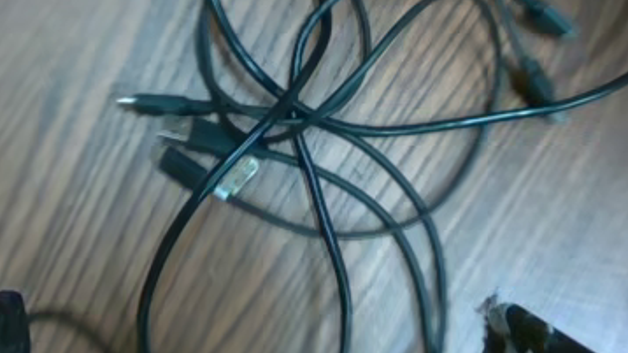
[request] Tell me how far into the scene point (627, 122) sits, measured from the camera. In cm, please. Format: JSON
[reply] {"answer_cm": 29.1}
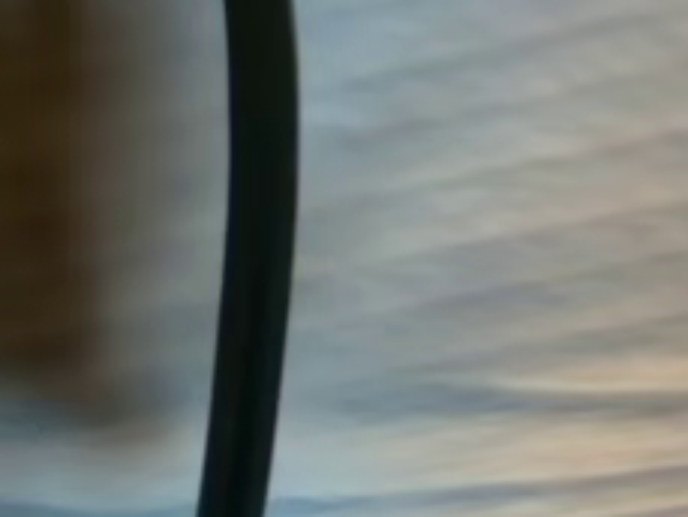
[request] Tell me how far into the scene point (10, 488) sits, measured from the camera. In cm, please. Format: JSON
[reply] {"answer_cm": 10.9}
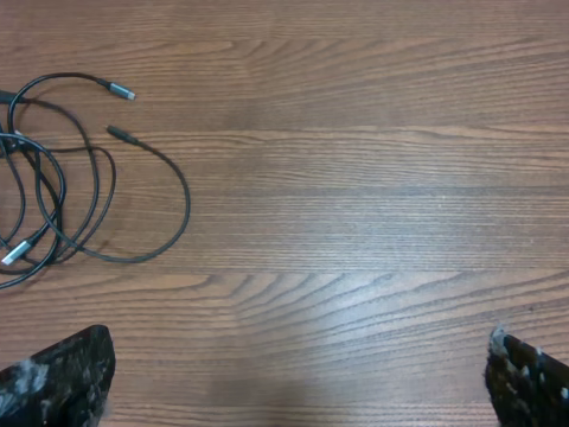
[request] Tell me how far into the scene point (273, 390) sits, measured from the camera. In cm, please. Format: JSON
[reply] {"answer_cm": 35.9}
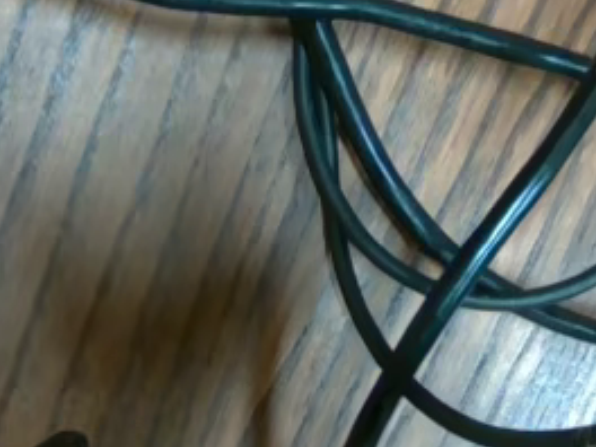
[request] Tell me how far into the scene point (213, 436) sits, measured from the camera. In cm, please. Format: JSON
[reply] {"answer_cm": 13.7}
